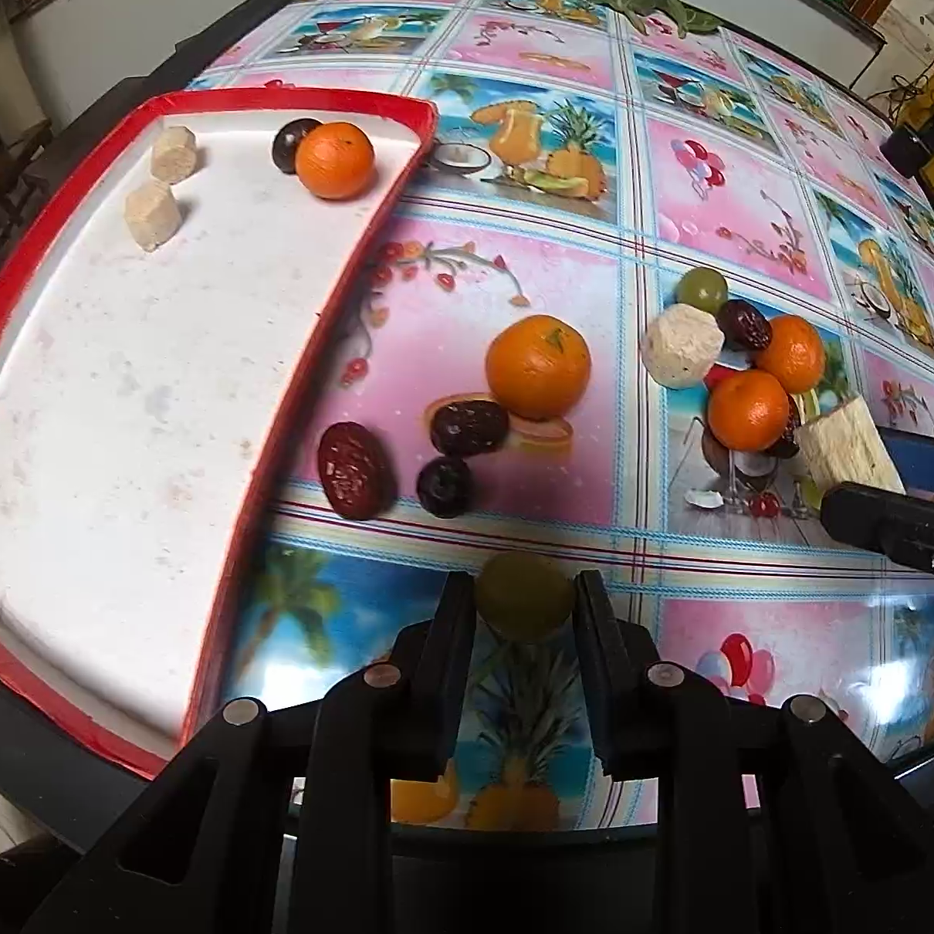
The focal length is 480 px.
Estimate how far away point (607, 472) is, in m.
0.175
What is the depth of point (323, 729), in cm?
6.3
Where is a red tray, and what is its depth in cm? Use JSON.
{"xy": [253, 99], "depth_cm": 17.4}
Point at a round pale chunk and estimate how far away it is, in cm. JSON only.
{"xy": [680, 344], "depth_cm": 17.6}
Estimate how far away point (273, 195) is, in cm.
18.0
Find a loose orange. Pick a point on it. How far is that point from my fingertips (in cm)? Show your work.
Where the fingertips would meet: pixel (522, 586), depth ≈ 13.1 cm
Loose orange: pixel (539, 366), depth ≈ 15.1 cm
Ahead = object depth − fingertip depth = 15.1 − 13.1 = 2.0 cm
Right of the fingertips ≈ 0.5 cm
Down from the fingertips ≈ -6.6 cm
Distance = √(ahead² + right² + down²) = √(2.0² + 0.5² + (-6.6)²) = 6.9 cm
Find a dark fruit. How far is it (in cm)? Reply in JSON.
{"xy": [292, 143], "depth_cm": 16.7}
